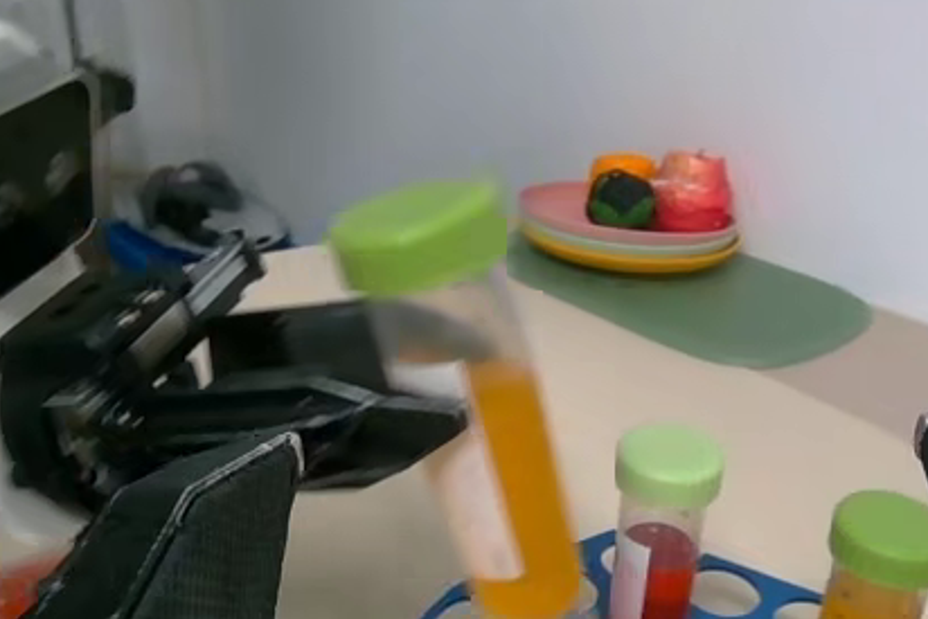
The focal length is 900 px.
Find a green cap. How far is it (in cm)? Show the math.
Location: (431, 235)
Edges: (338, 262), (502, 212)
Span in pixels = sqrt((502 - 338)**2 + (262 - 212)**2) = 171 px
Real span ~ 3.3 cm
Distance = focal length * real span / span in pixels = 900 * 3.3 / 171 = 17.4 cm
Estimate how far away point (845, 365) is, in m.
0.624
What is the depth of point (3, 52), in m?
0.181
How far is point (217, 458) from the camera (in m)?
0.084
